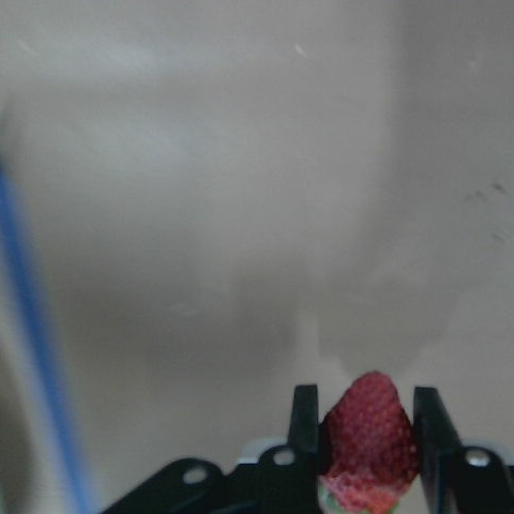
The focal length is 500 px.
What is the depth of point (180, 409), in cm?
19.6
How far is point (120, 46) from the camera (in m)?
0.15
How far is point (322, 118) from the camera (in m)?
0.16
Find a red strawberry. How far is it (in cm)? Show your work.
Pixel: (373, 468)
Edge pixels: (330, 441), (415, 444)
Span in pixels = sqrt((415 - 330)^2 + (444 - 441)^2) = 85 px
Actual span ≈ 2.3 cm
Distance from the camera = focal length * actual span / span in pixels = 500 * 2.3 / 85 = 13.5 cm
